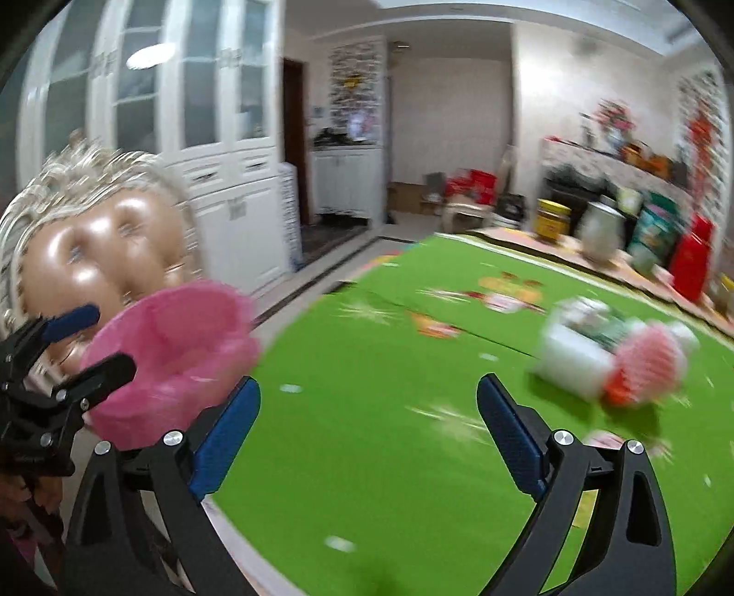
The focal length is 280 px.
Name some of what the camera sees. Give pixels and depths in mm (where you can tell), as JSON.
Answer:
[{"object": "white foam block", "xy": [574, 358], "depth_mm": 216}, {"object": "green printed tablecloth", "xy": [389, 413], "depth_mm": 231}, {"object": "pink foam fruit net", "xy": [653, 361]}]

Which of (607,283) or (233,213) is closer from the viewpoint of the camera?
(607,283)

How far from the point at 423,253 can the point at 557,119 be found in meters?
2.510

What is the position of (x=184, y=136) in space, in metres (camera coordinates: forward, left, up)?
(1.061, 0.941, 0.838)

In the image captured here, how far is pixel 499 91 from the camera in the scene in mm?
2609

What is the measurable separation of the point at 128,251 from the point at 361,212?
9.928 feet

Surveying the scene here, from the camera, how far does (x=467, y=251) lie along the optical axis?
0.561m

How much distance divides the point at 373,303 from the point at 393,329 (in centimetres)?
6.0

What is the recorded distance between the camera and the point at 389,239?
2.974m

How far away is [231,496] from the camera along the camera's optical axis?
15.4cm

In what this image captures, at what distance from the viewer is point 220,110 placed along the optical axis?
1.187 meters

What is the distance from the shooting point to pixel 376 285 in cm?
42.7

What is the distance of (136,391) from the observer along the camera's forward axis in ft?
0.534

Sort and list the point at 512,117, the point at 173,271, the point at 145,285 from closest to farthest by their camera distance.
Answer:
the point at 145,285
the point at 173,271
the point at 512,117

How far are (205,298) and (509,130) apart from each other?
3831 mm

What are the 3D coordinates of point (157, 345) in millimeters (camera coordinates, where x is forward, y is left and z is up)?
(347, 322, -71)

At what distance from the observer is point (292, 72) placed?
7.963 feet

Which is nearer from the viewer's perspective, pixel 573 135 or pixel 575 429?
pixel 575 429
